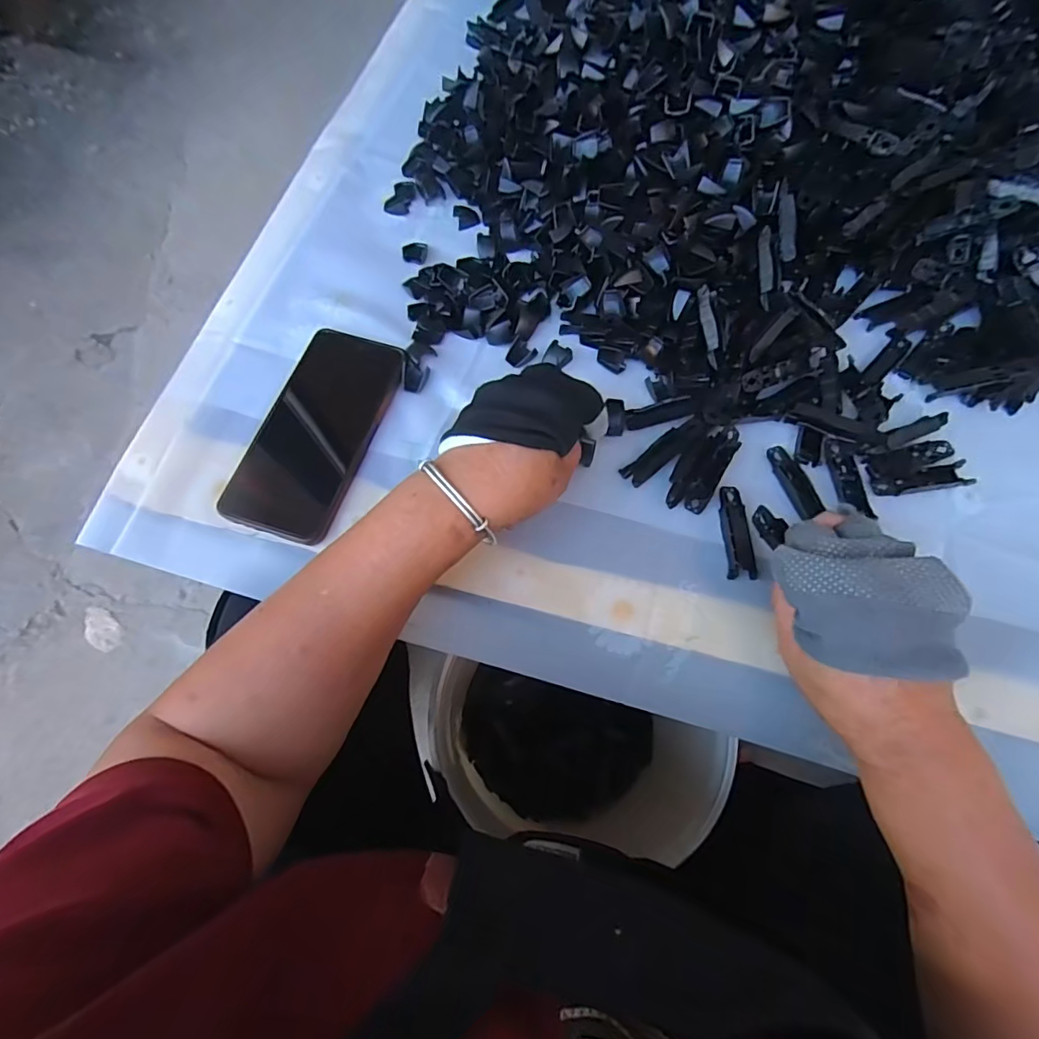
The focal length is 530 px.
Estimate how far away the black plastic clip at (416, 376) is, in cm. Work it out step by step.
Edge pixels: (412, 357), (412, 393)
True size ≈ 2.7 cm
Size in the image = 393 - 357 = 36 px
Distance = focal length · true size / size in the image = 530 · 2.7 / 36 = 39.8 cm
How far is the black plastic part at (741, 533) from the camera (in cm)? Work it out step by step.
Edge pixels: (729, 486), (742, 573)
True size ≈ 6.0 cm
Size in the image = √((742 - 729)² + (573 - 486)²) = 88 px
Distance = focal length · true size / size in the image = 530 · 6.0 / 88 = 36.1 cm
